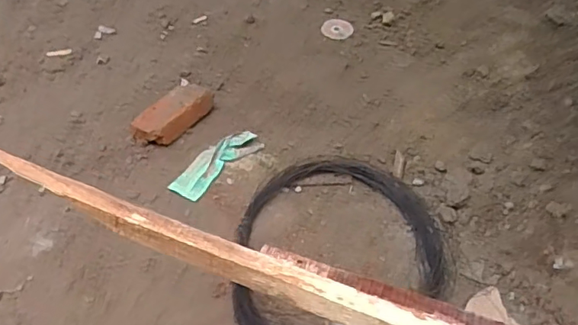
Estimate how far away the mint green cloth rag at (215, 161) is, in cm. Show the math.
Opposite edges: (177, 194), (253, 132)
Physical span ≈ 18.5 cm
Apparent span = √((253 - 177)² + (194 - 132)²) = 98 px
Focal length ≈ 530 px
Depth = focal length × physical span / apparent span = 530 × 18.5 / 98 = 100.1 cm
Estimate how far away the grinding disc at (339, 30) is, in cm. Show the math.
Opposite edges: (320, 29), (354, 29)
Physical span ≈ 8.6 cm
Apparent span = 354 - 320 = 34 px
Depth = focal length × physical span / apparent span = 530 × 8.6 / 34 = 134.1 cm
